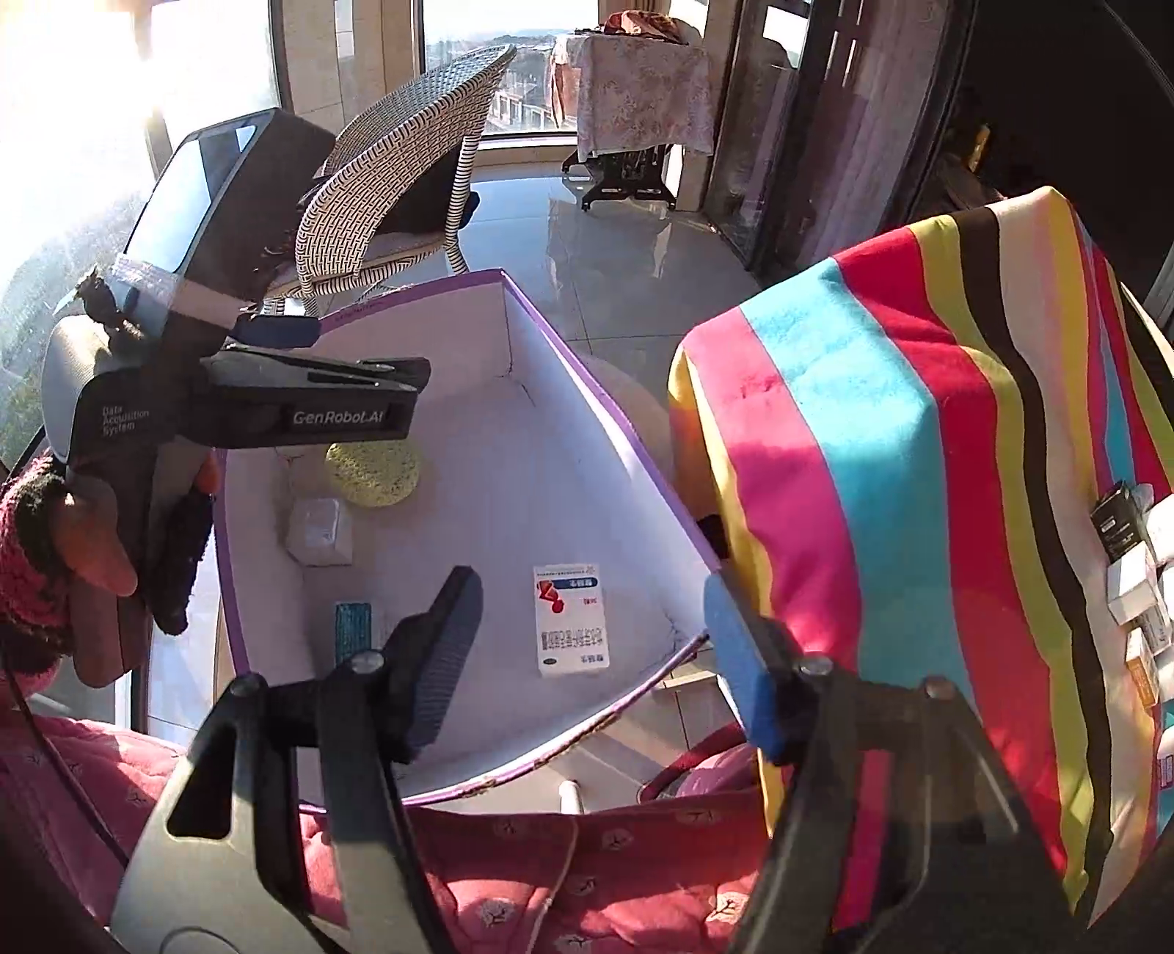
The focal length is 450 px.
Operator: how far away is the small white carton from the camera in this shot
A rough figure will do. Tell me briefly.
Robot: 11 inches or so.
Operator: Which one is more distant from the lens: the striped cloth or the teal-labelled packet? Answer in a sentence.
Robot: The teal-labelled packet is the more distant one.
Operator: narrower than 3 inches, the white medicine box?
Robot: yes
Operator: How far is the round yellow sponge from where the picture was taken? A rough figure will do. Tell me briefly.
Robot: Roughly 13 inches.
